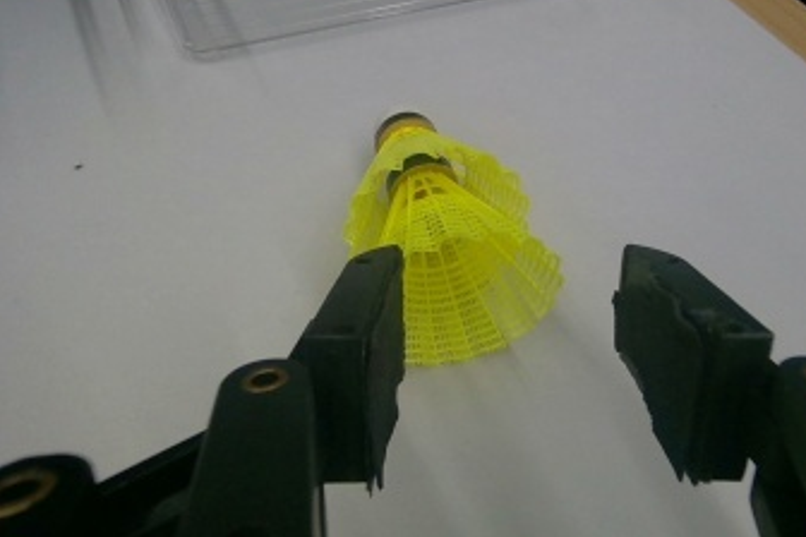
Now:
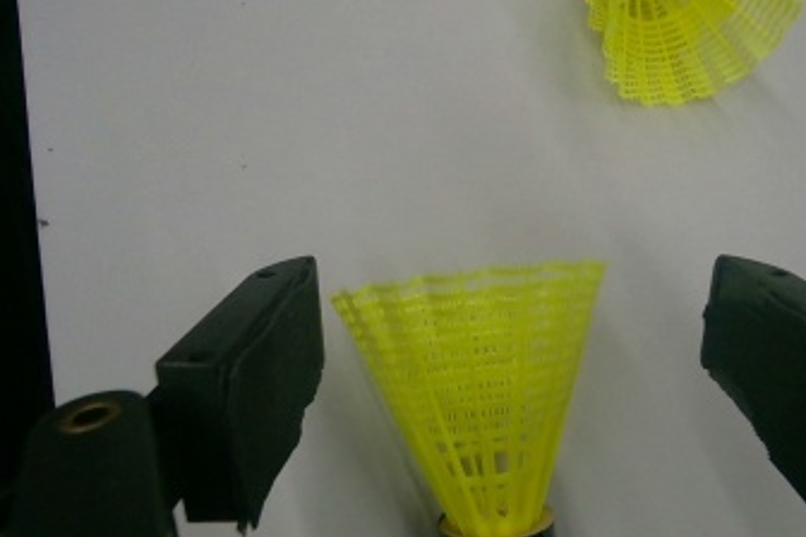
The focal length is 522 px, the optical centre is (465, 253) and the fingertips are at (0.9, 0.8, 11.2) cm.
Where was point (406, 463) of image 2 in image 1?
out of view
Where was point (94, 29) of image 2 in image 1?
out of view
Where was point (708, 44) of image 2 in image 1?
[496, 295]
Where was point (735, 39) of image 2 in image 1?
[519, 295]
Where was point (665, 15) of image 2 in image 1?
[452, 259]
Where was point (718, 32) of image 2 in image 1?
[504, 285]
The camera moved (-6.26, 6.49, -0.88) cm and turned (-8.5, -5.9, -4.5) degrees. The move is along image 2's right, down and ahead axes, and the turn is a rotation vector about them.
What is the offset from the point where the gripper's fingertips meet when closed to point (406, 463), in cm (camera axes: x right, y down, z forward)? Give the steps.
Same point in image 1: out of view, so can't triangulate
Depth by eye ≈ 13.5 cm
Right of the camera = (x - centre x) · depth / focal length = (406 - 465) · 13.5 / 522 = -1.5 cm
Down from the camera = (y - centre y) · depth / focal length = (463 - 253) · 13.5 / 522 = 5.4 cm
From the fingertips = (right, down, depth) - fingertips = (-1.5, 5.4, 13.5) - (0.9, 0.8, 11.2) = (-2.4, 4.6, 2.3) cm
If I closed now, would that point be between the fingertips? no
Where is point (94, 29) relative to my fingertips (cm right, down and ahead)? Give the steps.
Same point in image 1: out of view, so can't triangulate
Depth by eye ≈ 18.0 cm
Right of the camera = (x - centre x) · depth / focal length = (94 - 465) · 18.0 / 522 = -12.8 cm
Down from the camera = (y - centre y) · depth / focal length = (29 - 253) · 18.0 / 522 = -7.7 cm
From the fingertips = (right, down, depth) - fingertips = (-12.8, -7.7, 18.0) - (0.9, 0.8, 11.2) = (-13.7, -8.5, 6.8) cm
If I closed now, would that point be between the fingertips? no
